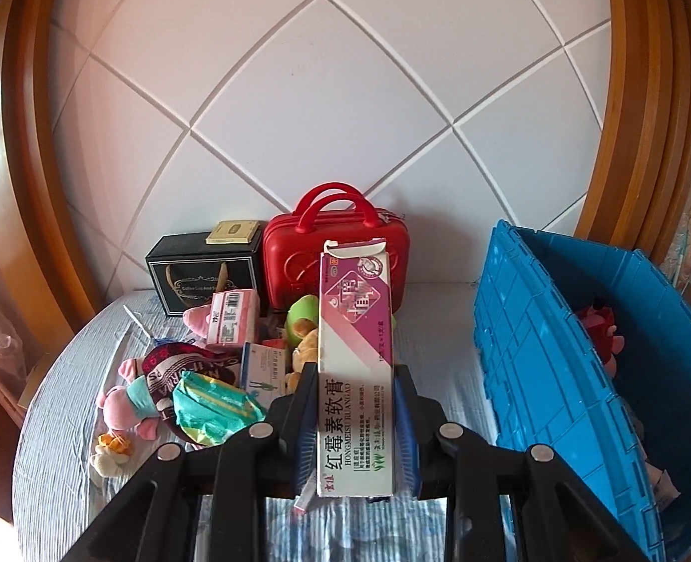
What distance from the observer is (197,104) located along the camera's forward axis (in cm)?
54.2

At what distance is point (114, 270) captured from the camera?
2.483 ft

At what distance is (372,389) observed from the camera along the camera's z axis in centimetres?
10.8

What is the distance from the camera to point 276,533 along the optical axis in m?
0.326

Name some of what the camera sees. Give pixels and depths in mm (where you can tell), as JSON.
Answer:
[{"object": "pink plush toy", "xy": [129, 401], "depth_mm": 410}, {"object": "black gift box", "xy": [204, 272], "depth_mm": 622}, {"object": "ointment box", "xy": [356, 356], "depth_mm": 113}, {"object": "bed", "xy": [69, 406]}, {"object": "red toy suitcase", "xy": [295, 255], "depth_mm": 560}, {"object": "white padded headboard", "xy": [334, 107], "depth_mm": 574}]

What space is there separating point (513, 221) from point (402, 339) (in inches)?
17.73

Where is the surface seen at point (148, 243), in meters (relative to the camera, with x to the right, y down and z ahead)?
(-0.544, -0.110, 0.722)

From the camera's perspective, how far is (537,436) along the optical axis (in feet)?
0.896

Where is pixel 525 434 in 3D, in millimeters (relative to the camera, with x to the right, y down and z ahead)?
(226, 191, 302)

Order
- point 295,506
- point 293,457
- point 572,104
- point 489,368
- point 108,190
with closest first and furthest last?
point 293,457 → point 295,506 → point 489,368 → point 572,104 → point 108,190

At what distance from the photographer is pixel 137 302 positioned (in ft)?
2.429

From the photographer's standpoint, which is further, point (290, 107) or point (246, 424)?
point (290, 107)

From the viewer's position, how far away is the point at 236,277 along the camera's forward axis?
25.00 inches

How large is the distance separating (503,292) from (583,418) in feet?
0.850

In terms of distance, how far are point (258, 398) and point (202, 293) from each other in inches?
13.88

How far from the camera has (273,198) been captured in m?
0.687

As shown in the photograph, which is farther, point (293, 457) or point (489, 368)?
point (489, 368)

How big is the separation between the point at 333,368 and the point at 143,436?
1.778 ft
